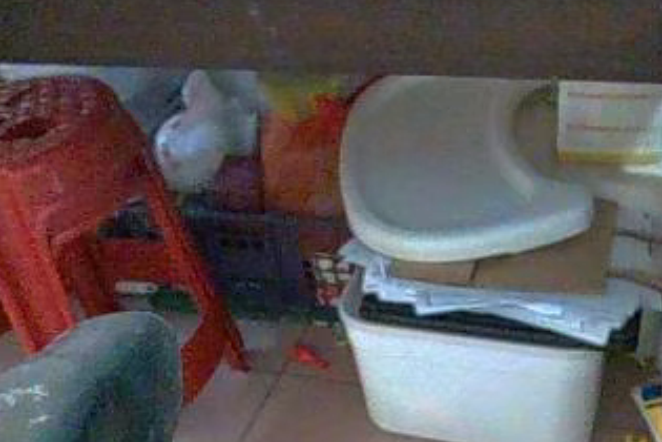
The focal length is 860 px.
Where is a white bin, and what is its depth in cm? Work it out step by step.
Position in the image: (446, 386)
Endpoints: (351, 346), (592, 420)
Size in the image = sqrt((592 - 351)^2 + (420 - 346)^2) = 252 px
True size ≈ 28.8 cm
Depth = focal length * true size / size in the image = 860 * 28.8 / 252 = 98.3 cm
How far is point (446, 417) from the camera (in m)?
1.027
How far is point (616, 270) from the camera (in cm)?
90.7
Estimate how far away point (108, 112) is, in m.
0.940
